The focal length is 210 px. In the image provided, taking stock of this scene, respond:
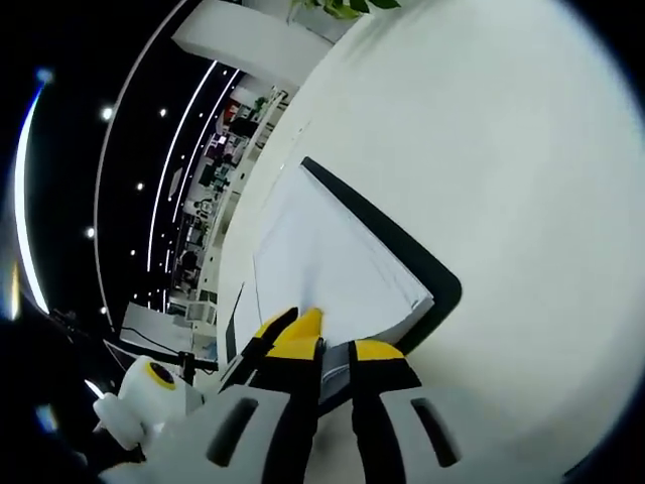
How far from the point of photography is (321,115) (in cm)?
35.1

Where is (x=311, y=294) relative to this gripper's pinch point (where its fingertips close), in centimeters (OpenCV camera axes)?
(-2.0, -2.1, 5.3)

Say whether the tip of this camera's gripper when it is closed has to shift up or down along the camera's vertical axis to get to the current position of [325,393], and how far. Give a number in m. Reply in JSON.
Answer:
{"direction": "down", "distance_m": 0.051}

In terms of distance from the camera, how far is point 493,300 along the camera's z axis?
7.5 centimetres

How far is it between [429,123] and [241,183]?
237.9 cm

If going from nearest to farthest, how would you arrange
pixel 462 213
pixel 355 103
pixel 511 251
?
pixel 511 251
pixel 462 213
pixel 355 103

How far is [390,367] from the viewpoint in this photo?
7.6cm

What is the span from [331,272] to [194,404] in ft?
0.487

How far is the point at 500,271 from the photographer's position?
0.249 feet

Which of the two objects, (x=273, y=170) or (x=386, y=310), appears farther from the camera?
(x=273, y=170)

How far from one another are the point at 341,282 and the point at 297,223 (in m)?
0.126

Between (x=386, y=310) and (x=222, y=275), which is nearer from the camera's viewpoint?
(x=386, y=310)

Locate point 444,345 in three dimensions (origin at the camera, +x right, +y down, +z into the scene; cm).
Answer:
(5.7, 4.9, 8.8)

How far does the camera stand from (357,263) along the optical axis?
5.70 inches

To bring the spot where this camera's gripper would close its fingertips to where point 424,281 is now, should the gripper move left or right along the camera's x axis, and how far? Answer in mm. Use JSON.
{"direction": "right", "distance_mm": 48}

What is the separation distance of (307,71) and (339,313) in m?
2.836

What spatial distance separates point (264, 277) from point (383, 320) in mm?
223

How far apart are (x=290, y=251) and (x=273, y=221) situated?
4.82 inches

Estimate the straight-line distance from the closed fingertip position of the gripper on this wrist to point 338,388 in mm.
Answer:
42

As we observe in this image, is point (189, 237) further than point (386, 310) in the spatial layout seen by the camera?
Yes

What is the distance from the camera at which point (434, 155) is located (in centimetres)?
12.5

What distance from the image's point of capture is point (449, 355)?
0.084 metres

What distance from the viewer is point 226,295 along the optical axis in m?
0.609

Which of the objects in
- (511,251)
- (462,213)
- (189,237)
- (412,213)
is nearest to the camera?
(511,251)

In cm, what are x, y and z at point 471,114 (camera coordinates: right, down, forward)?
(9.8, -9.3, 10.3)

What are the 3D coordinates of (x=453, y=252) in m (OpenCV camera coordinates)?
(0.065, 0.003, 0.100)

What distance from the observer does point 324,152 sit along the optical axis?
279mm
